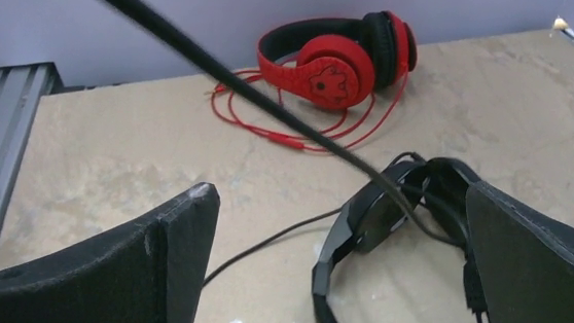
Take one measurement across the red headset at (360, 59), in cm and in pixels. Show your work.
True size ~ 17.7 cm
Opposite edges: (261, 71), (415, 54)
Apparent size = sqrt((415 - 261)**2 + (71 - 54)**2) = 155 px
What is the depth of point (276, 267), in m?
0.363
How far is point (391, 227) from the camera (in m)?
0.381
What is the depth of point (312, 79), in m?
0.466
